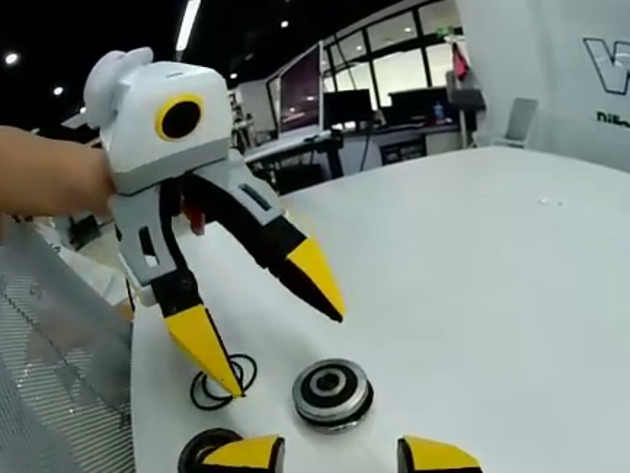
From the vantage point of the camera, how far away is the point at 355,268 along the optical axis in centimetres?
30.6

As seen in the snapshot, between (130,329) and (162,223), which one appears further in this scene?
(130,329)

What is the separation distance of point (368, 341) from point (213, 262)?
0.27 m

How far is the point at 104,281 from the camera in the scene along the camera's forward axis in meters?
0.83

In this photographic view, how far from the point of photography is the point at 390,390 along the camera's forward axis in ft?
0.52

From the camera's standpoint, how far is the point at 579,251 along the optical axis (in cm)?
24.7

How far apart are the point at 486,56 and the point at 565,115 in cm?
75.4

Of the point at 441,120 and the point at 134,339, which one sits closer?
the point at 134,339

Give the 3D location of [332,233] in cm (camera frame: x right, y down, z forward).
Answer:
(2.3, -0.4, 40.8)

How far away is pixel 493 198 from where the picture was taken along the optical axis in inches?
17.18

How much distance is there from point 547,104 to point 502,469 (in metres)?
2.37

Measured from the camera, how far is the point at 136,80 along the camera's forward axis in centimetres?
12.7

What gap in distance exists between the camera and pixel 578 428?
92 mm

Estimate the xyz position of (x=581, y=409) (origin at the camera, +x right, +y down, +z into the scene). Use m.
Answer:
(0.147, 0.089, 0.101)

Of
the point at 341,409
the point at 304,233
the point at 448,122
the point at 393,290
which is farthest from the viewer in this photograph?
the point at 448,122

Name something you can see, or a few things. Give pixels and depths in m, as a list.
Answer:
- metal wheel (333, 393): 0.141 m
- tabletop (571, 294): 0.191 m

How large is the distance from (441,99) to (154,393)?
2.92m

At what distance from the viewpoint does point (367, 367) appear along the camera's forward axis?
0.18 metres
